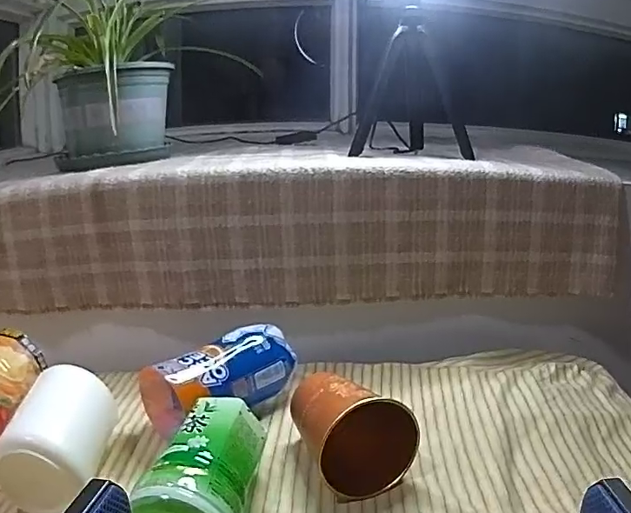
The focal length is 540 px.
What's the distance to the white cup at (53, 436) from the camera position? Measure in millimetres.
roughly 287 mm
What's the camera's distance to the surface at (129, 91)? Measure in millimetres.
roughly 552 mm
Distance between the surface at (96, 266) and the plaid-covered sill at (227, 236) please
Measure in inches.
roughly 5.3 in
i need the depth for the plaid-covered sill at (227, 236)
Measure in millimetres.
roughly 483 mm
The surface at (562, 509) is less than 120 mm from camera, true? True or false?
false
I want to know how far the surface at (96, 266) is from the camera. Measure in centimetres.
roughly 48.9 cm
